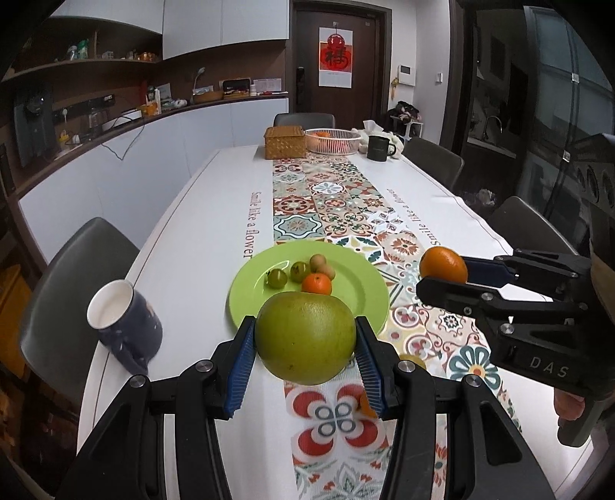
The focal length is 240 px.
In the depth comparison of the green plate seen at [361, 292] and the green pomelo seen at [305, 339], the closer one is the green pomelo.
Measured across, the green pomelo seen at [305, 339] comes to 1.8 in.
In the real scene, the green plate seen at [361, 292] and the green pomelo seen at [305, 339] are separated by 9.9 in, point to point.
